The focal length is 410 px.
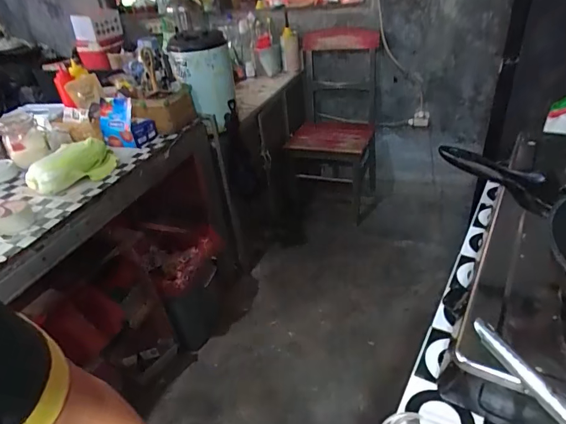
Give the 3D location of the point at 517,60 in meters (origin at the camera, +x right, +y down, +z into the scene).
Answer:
(0.933, -0.605, 1.640)

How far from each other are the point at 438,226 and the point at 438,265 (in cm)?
27.3

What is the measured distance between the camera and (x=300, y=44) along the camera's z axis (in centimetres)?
240.9

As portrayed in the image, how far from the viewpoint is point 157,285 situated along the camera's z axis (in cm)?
148.3

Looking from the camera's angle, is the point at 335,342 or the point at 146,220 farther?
the point at 146,220

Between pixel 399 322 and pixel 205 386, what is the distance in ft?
2.730

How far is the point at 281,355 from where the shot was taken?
1688 mm

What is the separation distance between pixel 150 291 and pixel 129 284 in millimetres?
77

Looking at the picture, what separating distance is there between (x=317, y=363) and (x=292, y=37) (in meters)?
1.769

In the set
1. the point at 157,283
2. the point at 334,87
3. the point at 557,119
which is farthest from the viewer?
the point at 334,87

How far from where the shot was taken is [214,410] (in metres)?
1.536

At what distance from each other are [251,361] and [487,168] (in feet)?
4.523

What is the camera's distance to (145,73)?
63.60 inches

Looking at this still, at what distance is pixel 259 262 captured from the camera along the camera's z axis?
85.04 inches

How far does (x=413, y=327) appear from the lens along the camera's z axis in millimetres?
1686

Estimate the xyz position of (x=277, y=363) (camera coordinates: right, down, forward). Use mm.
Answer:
(-24, 615, 1667)

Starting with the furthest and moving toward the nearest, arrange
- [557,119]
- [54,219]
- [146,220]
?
[146,220] → [557,119] → [54,219]

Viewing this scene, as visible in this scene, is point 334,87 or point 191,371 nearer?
point 191,371

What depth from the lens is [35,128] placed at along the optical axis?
4.533ft

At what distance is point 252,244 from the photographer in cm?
213.0

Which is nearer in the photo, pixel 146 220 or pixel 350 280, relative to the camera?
pixel 146 220

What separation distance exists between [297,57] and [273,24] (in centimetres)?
25.4

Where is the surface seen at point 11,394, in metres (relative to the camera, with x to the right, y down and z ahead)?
(-0.179, 0.120, 0.272)
